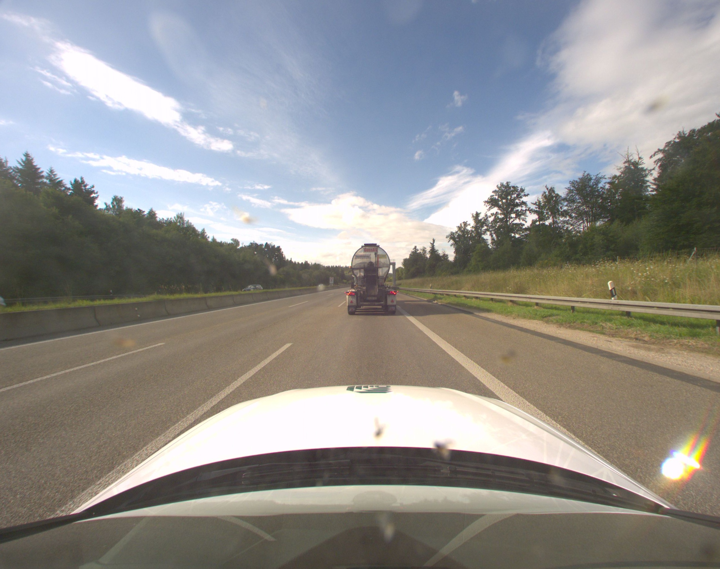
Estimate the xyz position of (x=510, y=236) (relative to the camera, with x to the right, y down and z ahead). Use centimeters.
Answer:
(4139, -1313, 7650)

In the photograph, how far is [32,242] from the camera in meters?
25.8

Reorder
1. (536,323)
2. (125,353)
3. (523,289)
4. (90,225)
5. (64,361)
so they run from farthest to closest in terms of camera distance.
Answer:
(90,225), (523,289), (536,323), (125,353), (64,361)

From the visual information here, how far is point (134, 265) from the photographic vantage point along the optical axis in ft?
121

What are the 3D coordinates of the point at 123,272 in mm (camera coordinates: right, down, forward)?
(-33493, -1361, 37352)

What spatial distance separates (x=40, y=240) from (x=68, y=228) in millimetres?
2429

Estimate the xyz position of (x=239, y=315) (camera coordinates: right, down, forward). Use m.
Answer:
(-6.50, 1.65, 13.92)

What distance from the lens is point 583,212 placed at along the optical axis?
69730 mm

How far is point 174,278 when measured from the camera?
46.8m

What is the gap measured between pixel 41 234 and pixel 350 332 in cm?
3714

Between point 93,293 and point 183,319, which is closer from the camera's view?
point 183,319

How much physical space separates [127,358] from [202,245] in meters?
55.0

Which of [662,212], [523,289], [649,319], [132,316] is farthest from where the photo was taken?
[662,212]

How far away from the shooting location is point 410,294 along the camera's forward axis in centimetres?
3494

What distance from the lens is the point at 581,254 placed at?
140 ft

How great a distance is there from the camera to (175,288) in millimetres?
44458

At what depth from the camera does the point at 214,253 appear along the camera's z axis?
189 ft

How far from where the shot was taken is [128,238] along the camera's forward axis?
35.0 meters

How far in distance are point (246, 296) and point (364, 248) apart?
14.1 metres

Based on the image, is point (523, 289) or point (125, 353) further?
point (523, 289)

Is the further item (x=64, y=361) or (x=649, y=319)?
(x=649, y=319)

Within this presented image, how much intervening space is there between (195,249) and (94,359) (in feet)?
168

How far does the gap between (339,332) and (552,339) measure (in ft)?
19.8
